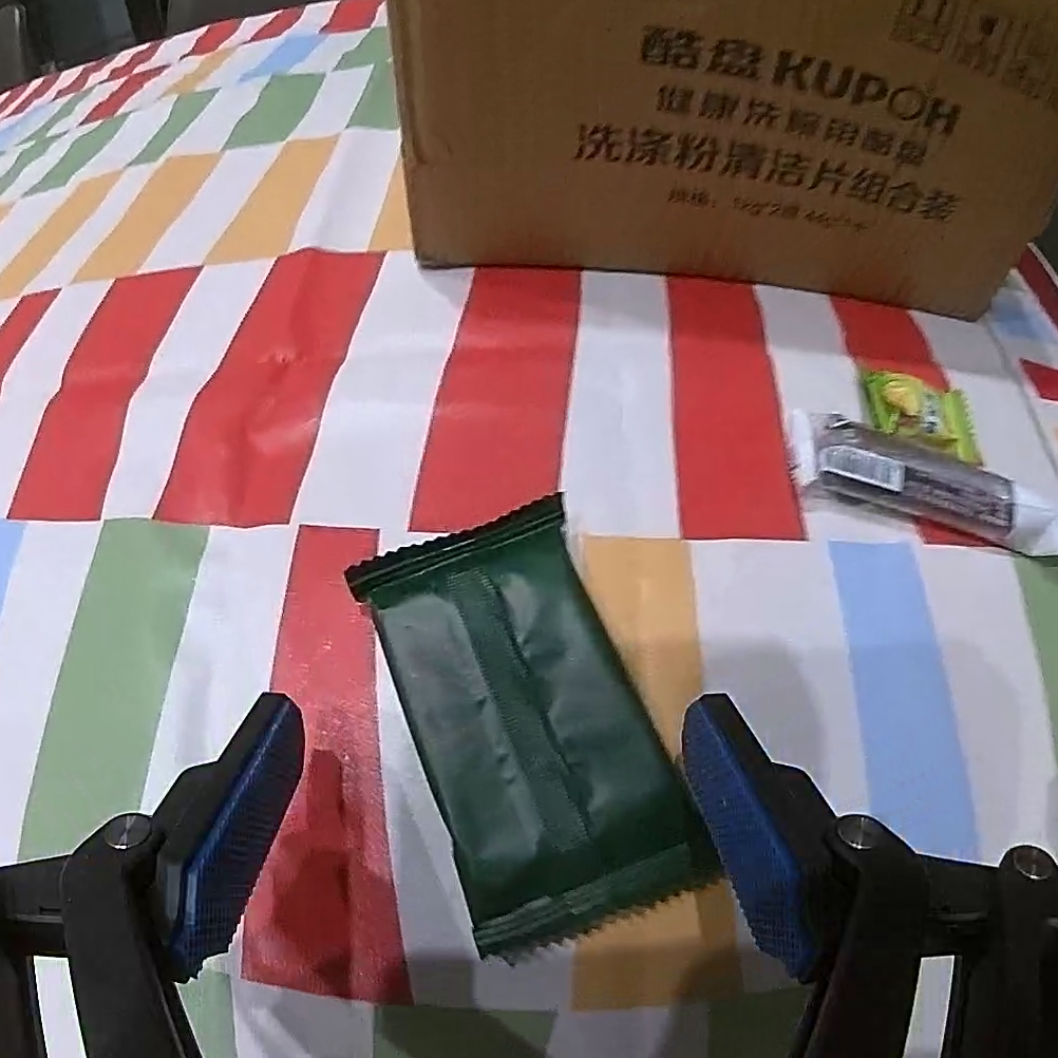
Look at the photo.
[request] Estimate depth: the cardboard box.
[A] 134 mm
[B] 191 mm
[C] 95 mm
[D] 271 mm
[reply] [A] 134 mm
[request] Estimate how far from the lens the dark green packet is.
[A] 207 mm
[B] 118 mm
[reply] [B] 118 mm
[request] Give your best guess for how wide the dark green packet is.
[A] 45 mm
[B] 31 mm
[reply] [A] 45 mm
